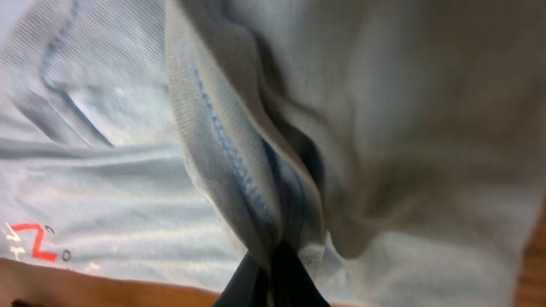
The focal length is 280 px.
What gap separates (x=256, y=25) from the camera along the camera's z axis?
0.077m

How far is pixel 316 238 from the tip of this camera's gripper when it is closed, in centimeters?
2.4

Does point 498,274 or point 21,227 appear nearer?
point 498,274

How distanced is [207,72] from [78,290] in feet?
1.127

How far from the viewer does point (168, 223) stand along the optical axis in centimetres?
16.7

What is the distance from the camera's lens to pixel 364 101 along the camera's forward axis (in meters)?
0.083

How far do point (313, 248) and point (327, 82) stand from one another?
0.222ft

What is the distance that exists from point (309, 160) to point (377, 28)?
0.046 m

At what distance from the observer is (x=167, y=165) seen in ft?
0.442

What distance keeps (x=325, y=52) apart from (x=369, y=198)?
0.179 ft

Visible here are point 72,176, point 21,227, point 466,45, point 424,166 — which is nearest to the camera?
point 466,45

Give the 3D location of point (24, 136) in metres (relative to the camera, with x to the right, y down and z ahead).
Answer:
(-0.142, -0.009, 0.158)

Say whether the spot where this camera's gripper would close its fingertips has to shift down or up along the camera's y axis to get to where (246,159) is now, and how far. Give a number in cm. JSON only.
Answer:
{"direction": "up", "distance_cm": 3.3}

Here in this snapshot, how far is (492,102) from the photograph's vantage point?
7.4 centimetres

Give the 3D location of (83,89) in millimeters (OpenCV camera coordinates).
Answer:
(-63, -21, 92)

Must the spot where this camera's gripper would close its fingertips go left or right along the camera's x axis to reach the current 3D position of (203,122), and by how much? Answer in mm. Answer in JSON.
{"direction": "left", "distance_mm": 21}

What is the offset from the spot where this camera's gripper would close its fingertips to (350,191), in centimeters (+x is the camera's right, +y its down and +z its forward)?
(2.9, -2.1, 0.6)

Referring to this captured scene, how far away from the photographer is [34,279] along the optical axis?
0.353 meters

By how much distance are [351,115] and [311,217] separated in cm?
4.1

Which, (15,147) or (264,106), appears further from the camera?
(15,147)

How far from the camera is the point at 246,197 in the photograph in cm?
9.1

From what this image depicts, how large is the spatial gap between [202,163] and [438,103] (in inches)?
2.87

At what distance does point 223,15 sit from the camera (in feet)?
0.249

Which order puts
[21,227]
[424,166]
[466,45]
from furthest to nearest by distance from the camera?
[21,227] > [424,166] > [466,45]

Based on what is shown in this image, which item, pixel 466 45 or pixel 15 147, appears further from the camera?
pixel 15 147

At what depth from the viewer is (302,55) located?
79 millimetres

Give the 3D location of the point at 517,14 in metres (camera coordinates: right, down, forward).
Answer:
(0.058, -0.032, 0.065)
